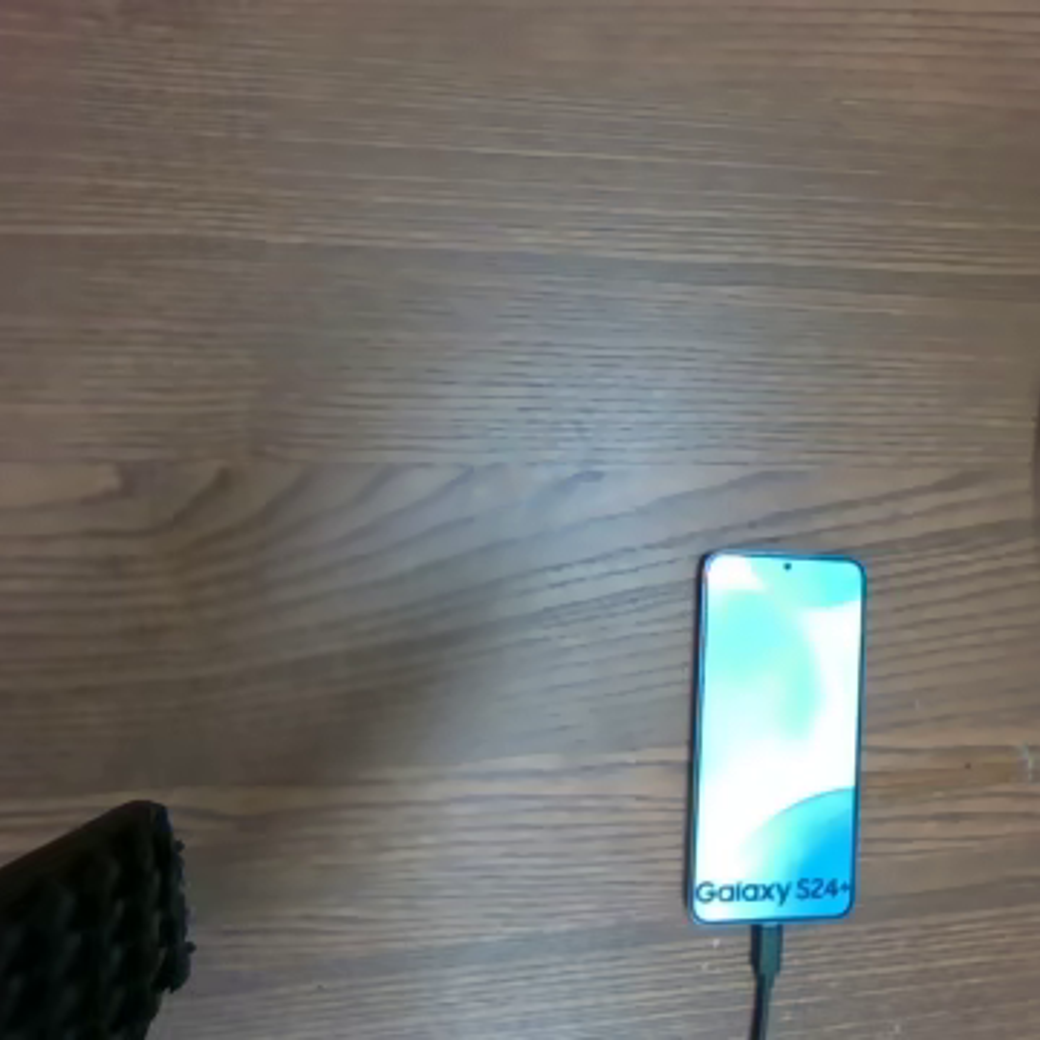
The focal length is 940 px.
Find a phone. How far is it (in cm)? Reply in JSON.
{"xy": [781, 602], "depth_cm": 40.7}
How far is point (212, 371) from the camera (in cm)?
36.4
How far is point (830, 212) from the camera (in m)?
0.430
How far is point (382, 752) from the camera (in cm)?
37.3
